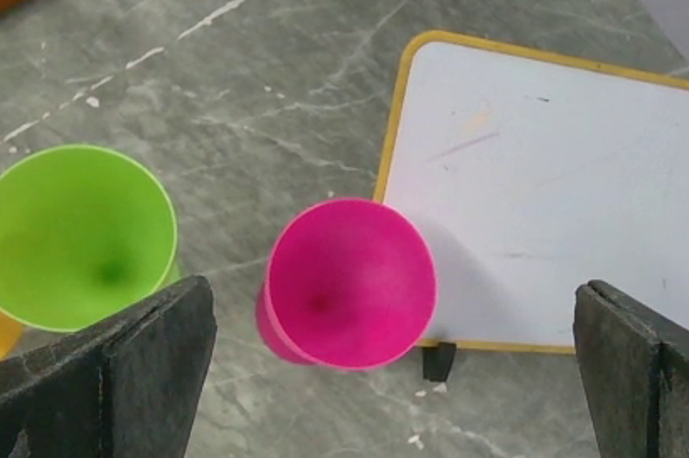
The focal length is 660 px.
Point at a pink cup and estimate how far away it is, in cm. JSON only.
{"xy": [347, 283], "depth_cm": 41.1}
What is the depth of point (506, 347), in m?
0.48
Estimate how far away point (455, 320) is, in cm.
46.3
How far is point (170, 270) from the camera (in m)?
0.30
